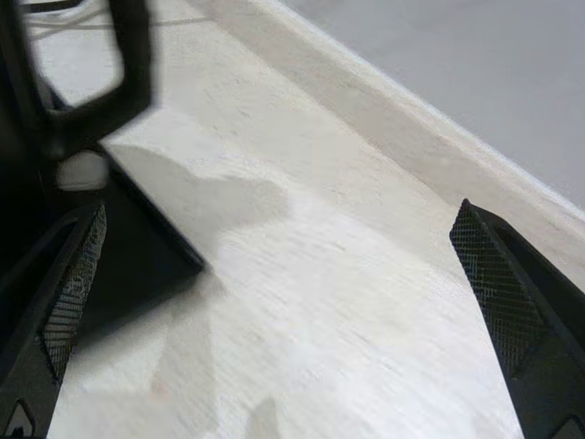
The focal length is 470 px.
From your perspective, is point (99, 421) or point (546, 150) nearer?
point (99, 421)

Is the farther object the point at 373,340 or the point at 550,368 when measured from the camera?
the point at 373,340

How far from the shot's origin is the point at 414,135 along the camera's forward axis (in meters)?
0.358

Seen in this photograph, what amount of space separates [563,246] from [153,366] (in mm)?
259

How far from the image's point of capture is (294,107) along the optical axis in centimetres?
39.0

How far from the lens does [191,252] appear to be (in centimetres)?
25.5

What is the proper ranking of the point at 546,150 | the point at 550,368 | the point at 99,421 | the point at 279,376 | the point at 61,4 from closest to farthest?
the point at 550,368 → the point at 99,421 → the point at 279,376 → the point at 546,150 → the point at 61,4

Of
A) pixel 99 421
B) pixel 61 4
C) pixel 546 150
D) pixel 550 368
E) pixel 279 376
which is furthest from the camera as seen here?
pixel 61 4

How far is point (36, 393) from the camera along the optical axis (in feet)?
0.243

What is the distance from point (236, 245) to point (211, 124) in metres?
0.114

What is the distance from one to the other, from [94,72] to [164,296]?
0.212m

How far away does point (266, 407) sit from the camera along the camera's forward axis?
22.3 centimetres

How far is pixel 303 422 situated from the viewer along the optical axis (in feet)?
0.734

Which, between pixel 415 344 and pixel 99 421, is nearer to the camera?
pixel 99 421

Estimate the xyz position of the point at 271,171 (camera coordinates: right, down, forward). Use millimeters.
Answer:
(-16, -34, 334)

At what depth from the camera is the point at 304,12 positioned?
0.399 m

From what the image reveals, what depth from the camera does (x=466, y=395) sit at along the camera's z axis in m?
0.256

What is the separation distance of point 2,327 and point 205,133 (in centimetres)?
27.8

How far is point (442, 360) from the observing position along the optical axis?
26.7 centimetres

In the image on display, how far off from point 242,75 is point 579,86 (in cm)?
24.1

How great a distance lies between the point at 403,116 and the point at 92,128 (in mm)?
228

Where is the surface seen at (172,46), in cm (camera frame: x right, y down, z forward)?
(-10.6, -15.1, 40.5)

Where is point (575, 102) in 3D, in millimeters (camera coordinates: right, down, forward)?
(170, -70, 304)
